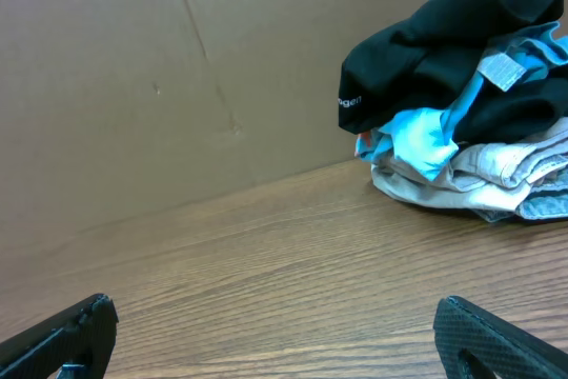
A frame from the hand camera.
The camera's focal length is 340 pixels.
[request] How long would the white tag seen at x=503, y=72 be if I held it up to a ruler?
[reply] About 4 centimetres
